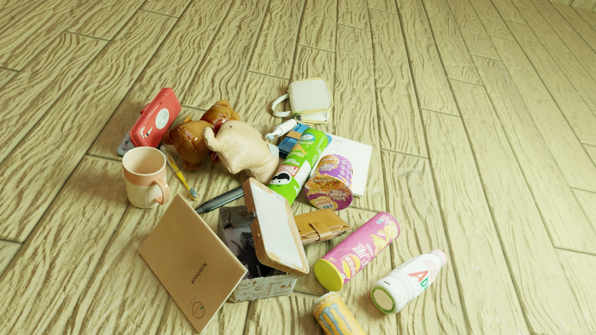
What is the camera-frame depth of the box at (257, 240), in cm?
80.1
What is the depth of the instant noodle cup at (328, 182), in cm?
98.5
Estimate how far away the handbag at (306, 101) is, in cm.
124.6
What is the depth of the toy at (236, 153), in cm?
96.0
